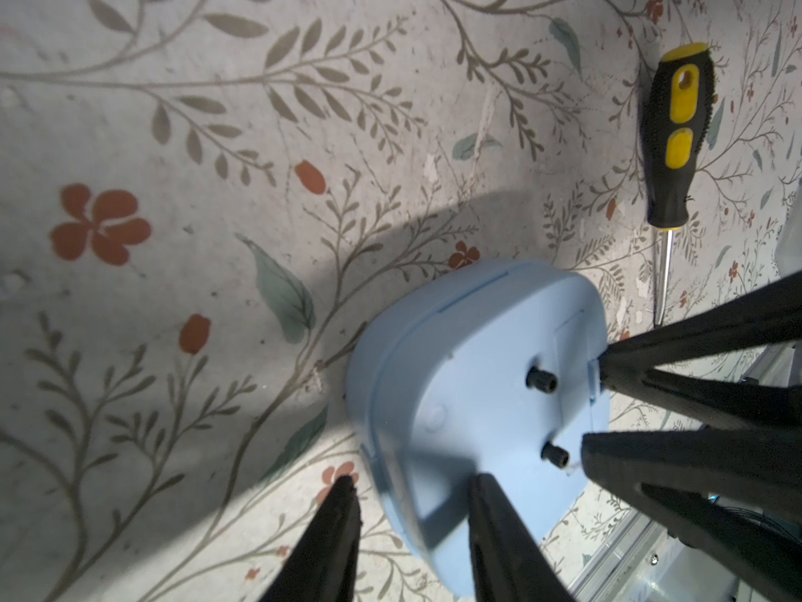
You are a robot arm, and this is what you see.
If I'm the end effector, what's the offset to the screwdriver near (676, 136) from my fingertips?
Right 130 millimetres / up 81 millimetres / forward 117 millimetres.

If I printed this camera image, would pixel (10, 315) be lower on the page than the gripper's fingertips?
No.

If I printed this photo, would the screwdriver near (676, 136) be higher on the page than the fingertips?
Yes.

